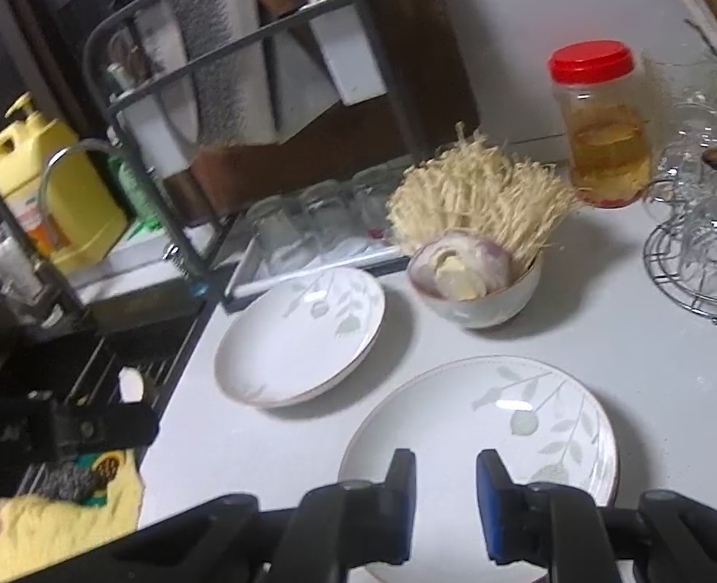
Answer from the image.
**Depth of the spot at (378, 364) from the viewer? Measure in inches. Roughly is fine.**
That's 20 inches.

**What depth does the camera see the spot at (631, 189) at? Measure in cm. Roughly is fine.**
54 centimetres from the camera.

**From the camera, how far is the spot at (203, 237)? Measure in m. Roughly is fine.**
Depth: 0.78 metres.

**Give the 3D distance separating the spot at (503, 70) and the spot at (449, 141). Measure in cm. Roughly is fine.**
Roughly 11 centimetres.

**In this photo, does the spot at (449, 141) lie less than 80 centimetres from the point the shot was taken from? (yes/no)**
Yes.

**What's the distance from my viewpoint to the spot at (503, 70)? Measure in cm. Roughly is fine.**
It's 58 centimetres away.

